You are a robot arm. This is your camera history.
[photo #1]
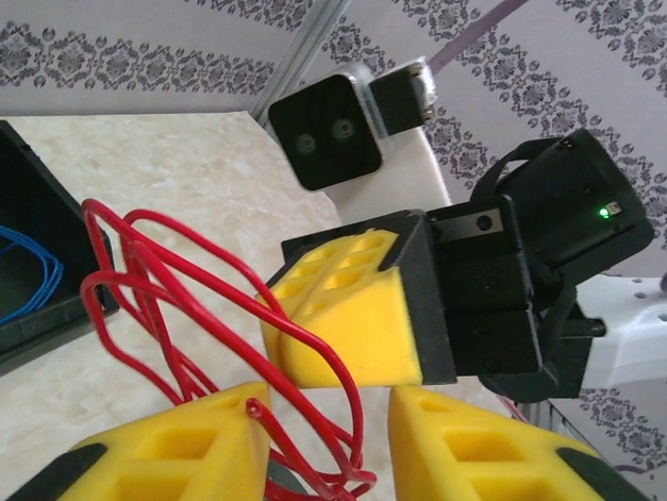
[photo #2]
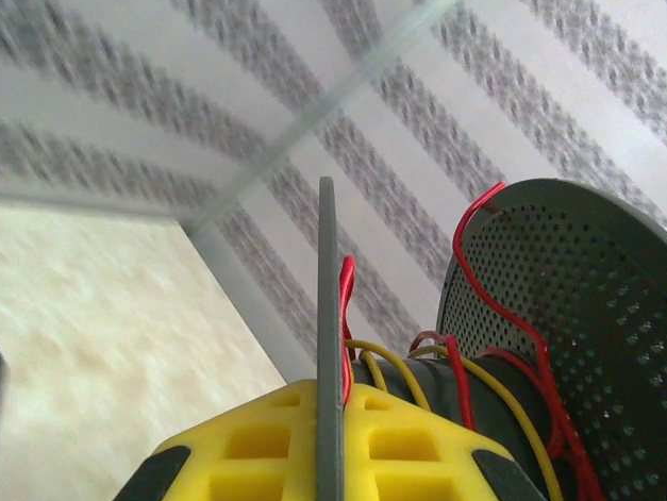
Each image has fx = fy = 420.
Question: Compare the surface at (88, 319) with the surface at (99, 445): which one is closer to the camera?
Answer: the surface at (99, 445)

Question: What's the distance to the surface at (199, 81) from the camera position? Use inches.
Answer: 21.3 in

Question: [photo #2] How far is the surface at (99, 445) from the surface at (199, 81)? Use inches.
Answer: 17.1 in

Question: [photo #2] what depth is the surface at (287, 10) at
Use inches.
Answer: 21.2 in

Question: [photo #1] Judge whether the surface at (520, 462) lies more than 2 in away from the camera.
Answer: yes

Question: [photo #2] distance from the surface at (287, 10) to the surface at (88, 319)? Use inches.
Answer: 17.8 in

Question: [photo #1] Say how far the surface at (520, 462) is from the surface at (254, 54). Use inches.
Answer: 29.6 in

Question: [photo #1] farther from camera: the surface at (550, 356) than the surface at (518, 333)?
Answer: yes

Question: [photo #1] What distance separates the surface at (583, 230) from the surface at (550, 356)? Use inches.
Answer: 3.1 in

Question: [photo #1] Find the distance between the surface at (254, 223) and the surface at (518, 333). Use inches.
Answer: 18.7 in

